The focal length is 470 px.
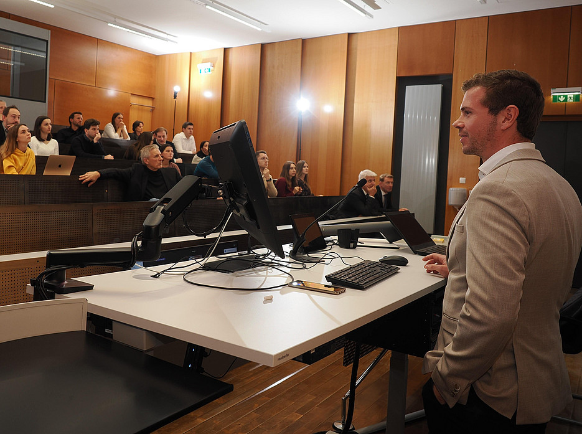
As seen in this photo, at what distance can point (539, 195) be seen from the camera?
3.64ft

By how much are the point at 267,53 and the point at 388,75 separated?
8.41 ft

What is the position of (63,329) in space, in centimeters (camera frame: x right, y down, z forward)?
(-51, 25, 105)

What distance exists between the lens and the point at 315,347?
3.33 ft

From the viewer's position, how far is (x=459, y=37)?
735cm

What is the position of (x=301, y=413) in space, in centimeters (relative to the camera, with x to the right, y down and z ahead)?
(5, 95, 229)

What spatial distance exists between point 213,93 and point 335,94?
107 inches

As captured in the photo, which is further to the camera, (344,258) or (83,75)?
(83,75)

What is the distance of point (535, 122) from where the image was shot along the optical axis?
4.21 feet

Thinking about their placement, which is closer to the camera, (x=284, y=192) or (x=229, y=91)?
(x=284, y=192)

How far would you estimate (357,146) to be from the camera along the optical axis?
8180mm

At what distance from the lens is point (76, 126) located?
699cm

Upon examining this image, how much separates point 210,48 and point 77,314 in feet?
31.1

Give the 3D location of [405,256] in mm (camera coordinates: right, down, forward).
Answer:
(544, 186, 2238)

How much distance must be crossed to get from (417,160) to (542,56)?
7.43 feet

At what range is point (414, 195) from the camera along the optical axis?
7727 mm

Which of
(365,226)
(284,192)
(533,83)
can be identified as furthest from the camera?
(284,192)

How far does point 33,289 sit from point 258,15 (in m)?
7.23

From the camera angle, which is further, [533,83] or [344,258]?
[344,258]

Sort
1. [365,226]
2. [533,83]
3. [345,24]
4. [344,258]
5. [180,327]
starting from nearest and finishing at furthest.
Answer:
1. [180,327]
2. [533,83]
3. [344,258]
4. [365,226]
5. [345,24]

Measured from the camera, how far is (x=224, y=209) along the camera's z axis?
145 inches

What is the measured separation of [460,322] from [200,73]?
960cm

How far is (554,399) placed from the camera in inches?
46.1
